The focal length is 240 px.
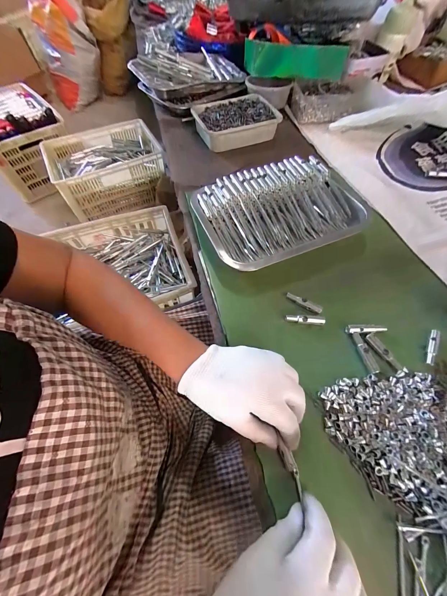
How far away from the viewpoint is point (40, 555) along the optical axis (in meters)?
0.14

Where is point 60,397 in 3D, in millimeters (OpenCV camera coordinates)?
(-114, 70, 168)

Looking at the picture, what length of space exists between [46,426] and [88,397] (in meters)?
0.03

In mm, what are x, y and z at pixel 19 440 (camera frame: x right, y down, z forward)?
(-132, 92, 154)

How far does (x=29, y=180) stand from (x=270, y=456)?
1.46m

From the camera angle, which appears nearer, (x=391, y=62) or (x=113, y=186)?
(x=391, y=62)

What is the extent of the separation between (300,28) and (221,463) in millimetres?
954

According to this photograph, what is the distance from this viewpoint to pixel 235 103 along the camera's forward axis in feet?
1.79

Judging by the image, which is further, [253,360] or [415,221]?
[415,221]

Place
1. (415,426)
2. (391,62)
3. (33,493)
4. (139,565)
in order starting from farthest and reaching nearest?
(391,62) → (139,565) → (415,426) → (33,493)

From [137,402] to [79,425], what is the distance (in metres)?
0.18

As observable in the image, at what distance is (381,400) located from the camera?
274mm

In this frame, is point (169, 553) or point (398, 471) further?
point (169, 553)

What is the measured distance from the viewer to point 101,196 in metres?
1.05

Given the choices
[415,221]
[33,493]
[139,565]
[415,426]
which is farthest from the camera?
[415,221]

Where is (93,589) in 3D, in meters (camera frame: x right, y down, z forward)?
(-0.094, 0.210, 0.172)

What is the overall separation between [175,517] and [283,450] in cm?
20.7

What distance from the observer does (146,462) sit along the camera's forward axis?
0.31 metres

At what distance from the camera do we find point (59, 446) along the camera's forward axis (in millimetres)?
163

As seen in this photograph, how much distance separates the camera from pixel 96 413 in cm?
19.3

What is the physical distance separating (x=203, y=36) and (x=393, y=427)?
40.77 inches

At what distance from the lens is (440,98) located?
0.42 m

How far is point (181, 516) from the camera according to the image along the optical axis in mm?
322
